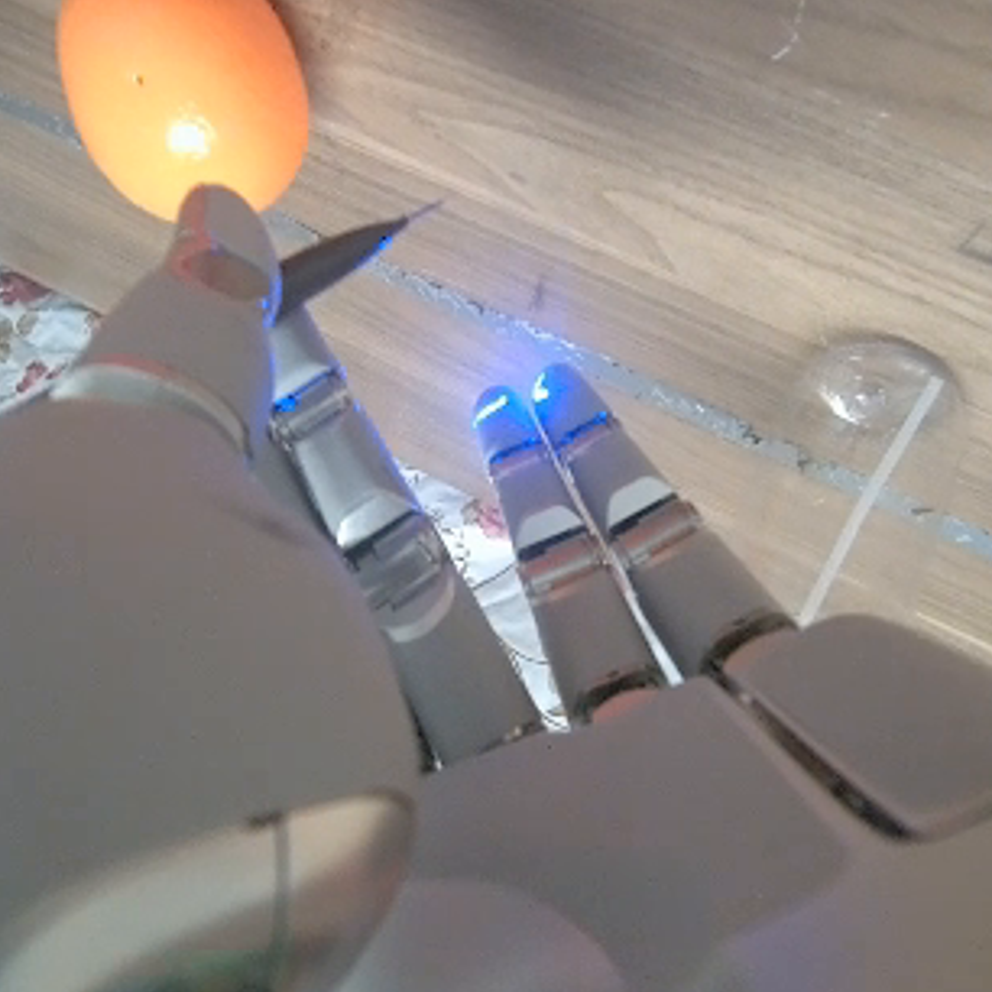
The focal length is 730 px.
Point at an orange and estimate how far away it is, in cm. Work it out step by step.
Location: (173, 47)
Edge pixels: (66, 90), (303, 90)
Size in the image = 303 − 66 = 237 px
Real size ≈ 7.0 cm
Distance = focal length × real size / size in the image = 730 × 7.0 / 237 = 21.6 cm
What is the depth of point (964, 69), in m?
0.17
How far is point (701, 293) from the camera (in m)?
0.27
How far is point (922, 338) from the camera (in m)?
0.24
